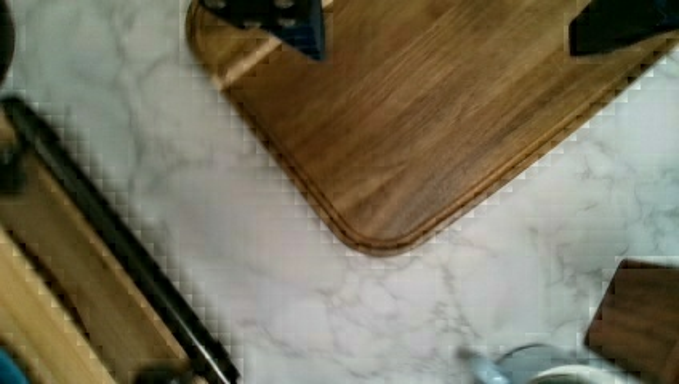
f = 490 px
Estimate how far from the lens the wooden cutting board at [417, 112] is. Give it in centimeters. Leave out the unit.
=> 43.8
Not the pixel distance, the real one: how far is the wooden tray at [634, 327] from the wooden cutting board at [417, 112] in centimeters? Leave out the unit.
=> 24.1
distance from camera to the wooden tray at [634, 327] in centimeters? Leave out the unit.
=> 37.5
